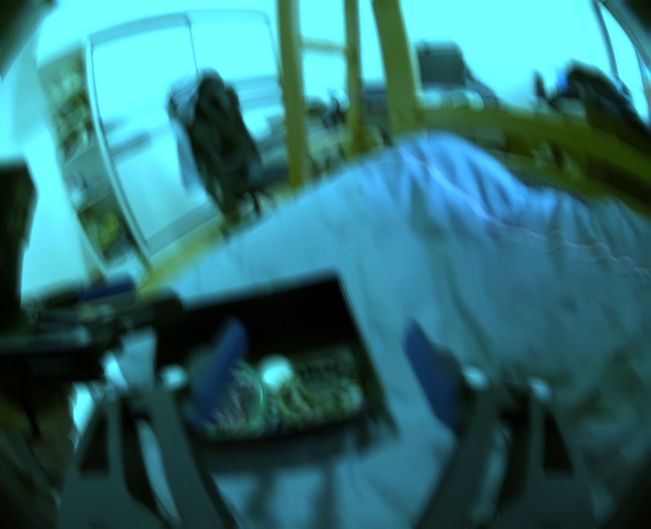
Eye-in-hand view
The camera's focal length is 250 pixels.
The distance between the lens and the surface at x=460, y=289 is 24.1 centimetres.
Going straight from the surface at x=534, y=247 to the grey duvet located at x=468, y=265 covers 13.5 centimetres.
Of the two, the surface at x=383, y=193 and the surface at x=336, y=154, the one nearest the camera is the surface at x=383, y=193.
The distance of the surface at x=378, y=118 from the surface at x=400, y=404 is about 195.7 centimetres.
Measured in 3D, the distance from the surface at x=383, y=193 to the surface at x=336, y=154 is 188.4 centimetres.
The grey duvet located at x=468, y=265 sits 26.8 centimetres from the camera.
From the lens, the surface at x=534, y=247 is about 27.2 centimetres away.
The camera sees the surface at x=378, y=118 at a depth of 166.9 centimetres.
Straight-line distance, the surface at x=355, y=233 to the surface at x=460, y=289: 14.6 centimetres.
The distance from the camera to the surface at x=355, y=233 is 31.6 centimetres.
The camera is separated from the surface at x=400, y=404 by 18.4 centimetres.
